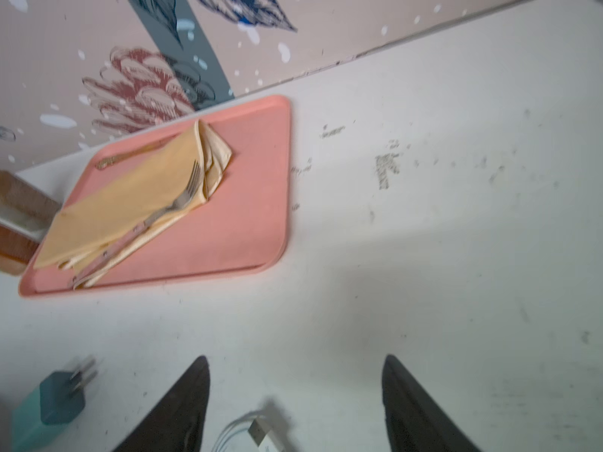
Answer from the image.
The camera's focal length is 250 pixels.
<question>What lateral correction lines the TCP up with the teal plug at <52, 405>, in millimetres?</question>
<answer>left 213 millimetres</answer>
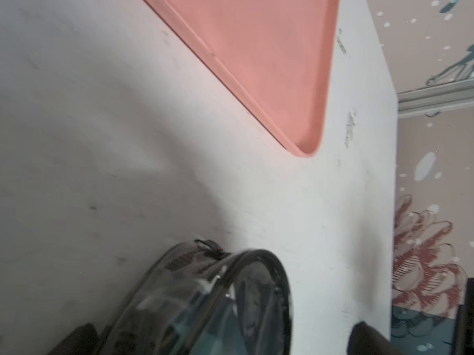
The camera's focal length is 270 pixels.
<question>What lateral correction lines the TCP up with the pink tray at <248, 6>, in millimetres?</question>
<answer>right 17 millimetres</answer>
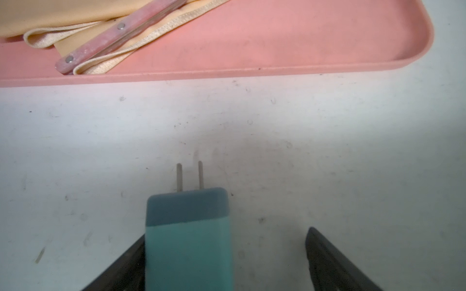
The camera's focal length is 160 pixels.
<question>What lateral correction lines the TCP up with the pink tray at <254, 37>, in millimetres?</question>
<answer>right 19 millimetres</answer>
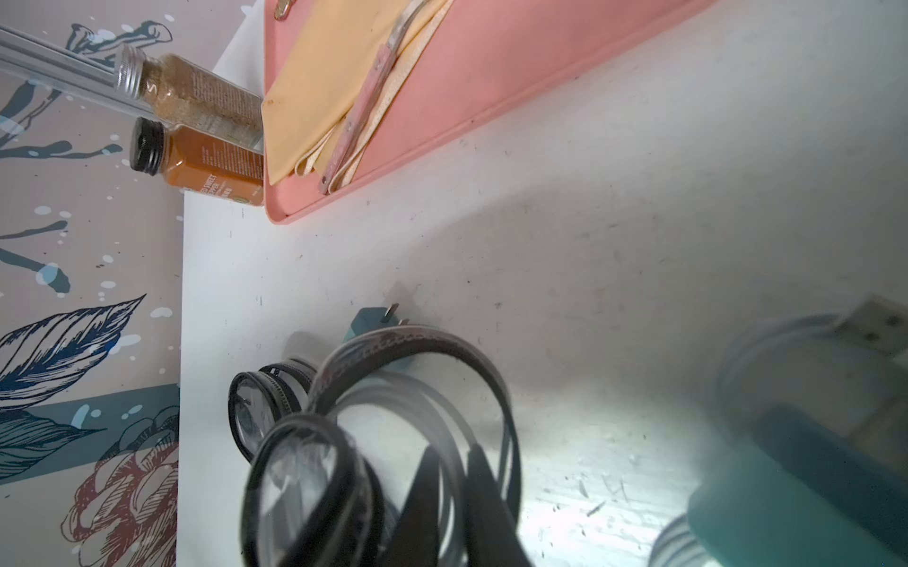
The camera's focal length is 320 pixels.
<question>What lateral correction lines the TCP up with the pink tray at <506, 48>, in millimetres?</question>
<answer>right 29 millimetres</answer>
